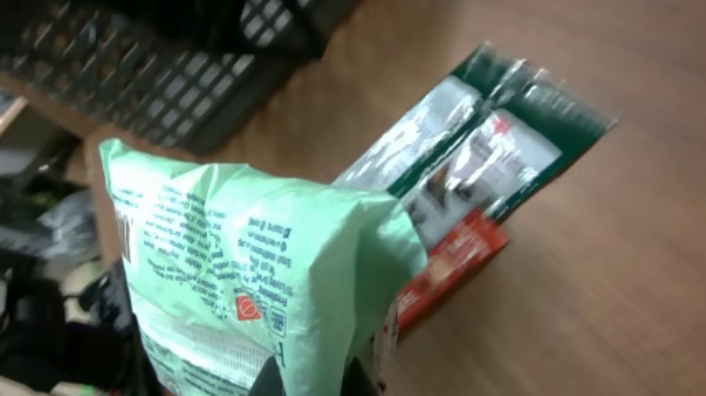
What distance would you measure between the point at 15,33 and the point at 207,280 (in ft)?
1.38

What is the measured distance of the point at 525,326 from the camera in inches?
11.62

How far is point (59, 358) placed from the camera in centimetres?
35.6

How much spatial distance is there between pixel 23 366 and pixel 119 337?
0.10 meters

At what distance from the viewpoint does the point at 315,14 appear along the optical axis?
0.53 meters

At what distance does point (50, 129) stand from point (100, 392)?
2.10m

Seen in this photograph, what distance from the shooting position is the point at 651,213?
0.952 ft

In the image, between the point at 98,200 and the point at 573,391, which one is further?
the point at 98,200

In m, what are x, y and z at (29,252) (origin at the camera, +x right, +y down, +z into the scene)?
(-1.563, 0.263, 2.005)

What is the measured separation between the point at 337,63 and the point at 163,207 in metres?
0.45

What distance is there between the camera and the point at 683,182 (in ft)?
0.95

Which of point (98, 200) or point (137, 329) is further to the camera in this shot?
point (98, 200)

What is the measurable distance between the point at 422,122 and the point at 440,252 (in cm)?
12.4

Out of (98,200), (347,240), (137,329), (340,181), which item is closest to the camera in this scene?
(347,240)

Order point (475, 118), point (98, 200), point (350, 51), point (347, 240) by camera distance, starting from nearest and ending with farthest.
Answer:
point (347, 240), point (475, 118), point (350, 51), point (98, 200)

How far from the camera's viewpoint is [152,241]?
4.09 inches

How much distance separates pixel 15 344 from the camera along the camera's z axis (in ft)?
1.08

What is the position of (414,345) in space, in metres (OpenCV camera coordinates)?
(0.045, 0.108, 0.326)

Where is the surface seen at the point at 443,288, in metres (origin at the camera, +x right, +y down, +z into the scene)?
(0.064, 0.065, 0.324)

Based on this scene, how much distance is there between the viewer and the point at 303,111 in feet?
1.68

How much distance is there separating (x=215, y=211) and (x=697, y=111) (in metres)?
0.33

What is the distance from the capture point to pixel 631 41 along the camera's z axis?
1.145 feet

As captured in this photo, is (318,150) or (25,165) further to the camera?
(25,165)
